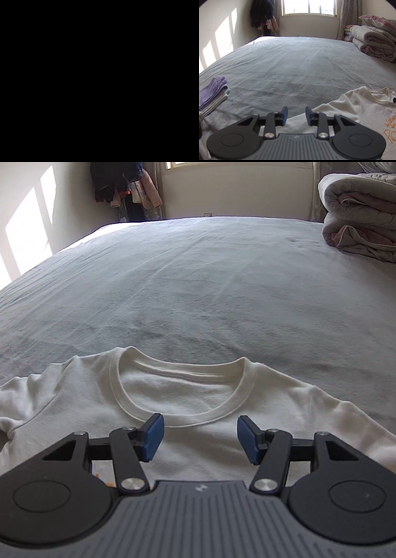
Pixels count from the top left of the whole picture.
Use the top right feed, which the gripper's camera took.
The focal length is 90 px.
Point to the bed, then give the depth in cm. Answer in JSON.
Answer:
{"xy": [297, 64], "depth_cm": 45.4}

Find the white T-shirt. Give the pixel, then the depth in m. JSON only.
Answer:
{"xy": [359, 108], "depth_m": 0.215}

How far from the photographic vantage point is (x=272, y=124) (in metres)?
0.075

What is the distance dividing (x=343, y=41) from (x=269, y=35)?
1877mm

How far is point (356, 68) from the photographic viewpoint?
0.428 meters

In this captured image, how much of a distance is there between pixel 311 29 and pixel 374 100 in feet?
7.559

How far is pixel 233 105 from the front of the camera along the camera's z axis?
9.51 inches

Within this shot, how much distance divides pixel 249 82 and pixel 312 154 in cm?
35.6

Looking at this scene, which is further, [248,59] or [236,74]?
[248,59]

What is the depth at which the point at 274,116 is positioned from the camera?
93mm

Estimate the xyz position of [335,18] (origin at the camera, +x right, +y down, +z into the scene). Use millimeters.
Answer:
(974, -1689, 1646)

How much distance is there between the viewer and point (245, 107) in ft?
0.777

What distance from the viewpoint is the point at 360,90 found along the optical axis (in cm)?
26.9

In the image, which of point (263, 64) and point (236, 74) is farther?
point (263, 64)

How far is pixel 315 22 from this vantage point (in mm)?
1851

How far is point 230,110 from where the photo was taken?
0.221 meters

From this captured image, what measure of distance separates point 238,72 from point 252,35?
6.865ft

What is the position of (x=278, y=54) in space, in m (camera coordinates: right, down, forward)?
(-0.123, -0.220, 0.593)

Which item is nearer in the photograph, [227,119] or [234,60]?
[227,119]
